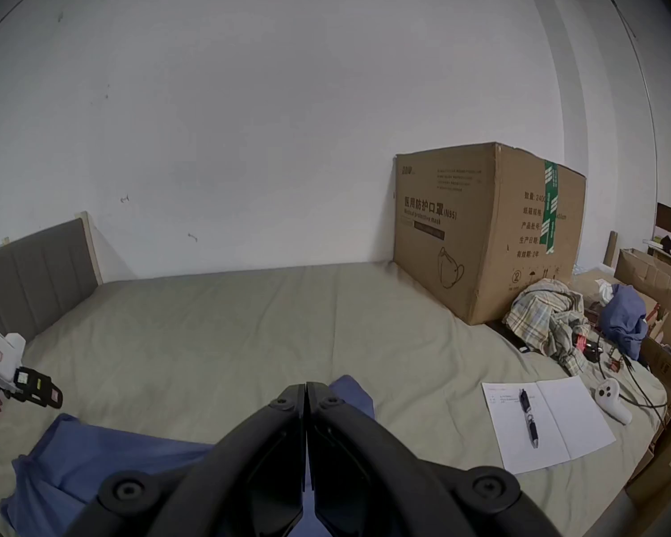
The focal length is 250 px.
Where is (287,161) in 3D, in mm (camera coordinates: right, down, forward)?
(-193, -444, 982)

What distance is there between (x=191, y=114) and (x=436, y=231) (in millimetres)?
1074

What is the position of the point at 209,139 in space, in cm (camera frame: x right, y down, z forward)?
(-51.2, -54.3, 88.1)

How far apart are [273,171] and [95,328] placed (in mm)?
898

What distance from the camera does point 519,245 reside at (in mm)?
594

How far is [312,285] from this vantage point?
0.912 m

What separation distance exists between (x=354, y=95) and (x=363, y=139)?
20.1 centimetres

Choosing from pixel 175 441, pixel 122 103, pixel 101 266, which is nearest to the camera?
pixel 175 441

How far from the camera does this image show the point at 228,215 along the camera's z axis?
1.005 m

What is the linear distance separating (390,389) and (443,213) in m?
0.578

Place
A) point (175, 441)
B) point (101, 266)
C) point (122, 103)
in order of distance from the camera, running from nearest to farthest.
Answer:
point (175, 441) → point (122, 103) → point (101, 266)

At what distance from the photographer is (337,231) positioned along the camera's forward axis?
3.685 feet

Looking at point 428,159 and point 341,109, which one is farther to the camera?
point 341,109

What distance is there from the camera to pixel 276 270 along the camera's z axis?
106.2 cm

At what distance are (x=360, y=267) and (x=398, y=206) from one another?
1.066 ft

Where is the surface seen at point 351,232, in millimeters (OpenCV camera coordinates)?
(74, -161, 1138)

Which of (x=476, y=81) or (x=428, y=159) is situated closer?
(x=428, y=159)

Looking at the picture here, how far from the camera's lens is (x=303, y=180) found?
40.23 inches

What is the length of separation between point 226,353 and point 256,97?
0.967 meters

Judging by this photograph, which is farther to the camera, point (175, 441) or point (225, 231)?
point (225, 231)

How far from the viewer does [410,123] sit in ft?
3.298

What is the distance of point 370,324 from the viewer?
66.7 centimetres

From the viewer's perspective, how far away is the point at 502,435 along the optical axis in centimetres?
31.2
